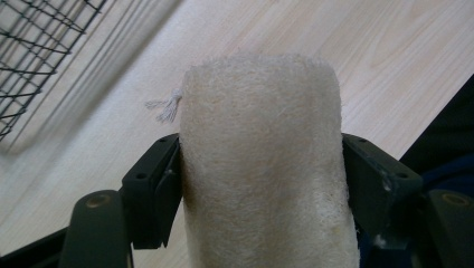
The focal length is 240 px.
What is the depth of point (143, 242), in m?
0.07
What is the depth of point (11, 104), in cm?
13.1
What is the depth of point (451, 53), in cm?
17.7
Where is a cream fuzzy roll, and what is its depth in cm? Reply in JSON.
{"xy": [263, 162], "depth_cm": 7.7}
